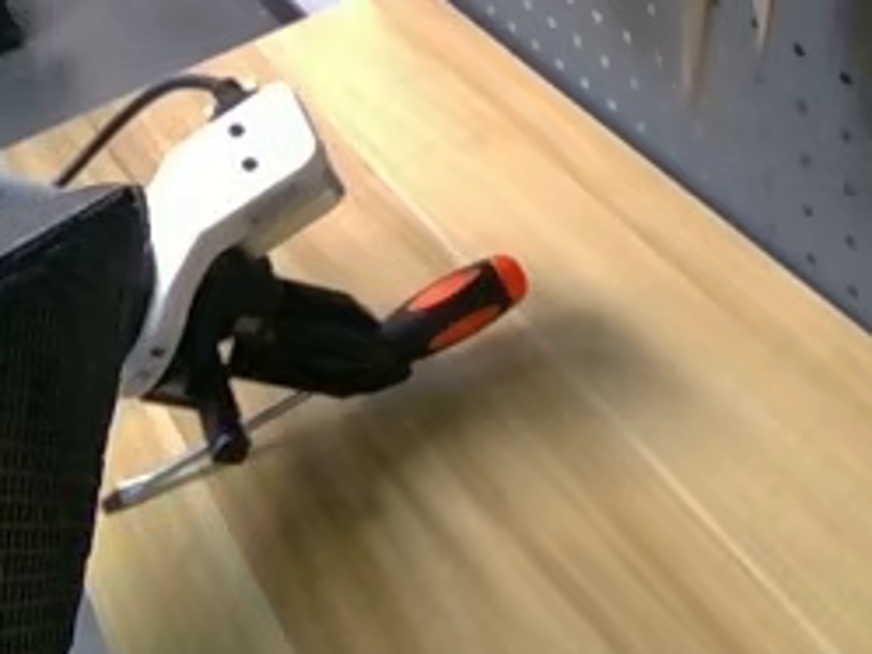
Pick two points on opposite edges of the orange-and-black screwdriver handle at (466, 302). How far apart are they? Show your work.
Physical size ≈ 5.8 cm
Edges: (389, 341), (524, 274)
Size in pixels = √((524 − 389)² + (341 − 274)²) = 151 px
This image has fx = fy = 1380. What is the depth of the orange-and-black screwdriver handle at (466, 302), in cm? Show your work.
Distance from the camera = focal length × physical size ÷ size in pixels = 1380 × 5.8 ÷ 151 = 53.0 cm
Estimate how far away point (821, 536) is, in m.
0.45
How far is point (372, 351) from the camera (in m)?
0.51
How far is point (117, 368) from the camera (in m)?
0.10
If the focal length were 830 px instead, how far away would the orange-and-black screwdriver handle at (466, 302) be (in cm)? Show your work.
Distance from the camera = focal length × physical size ÷ size in pixels = 830 × 5.8 ÷ 151 = 31.9 cm
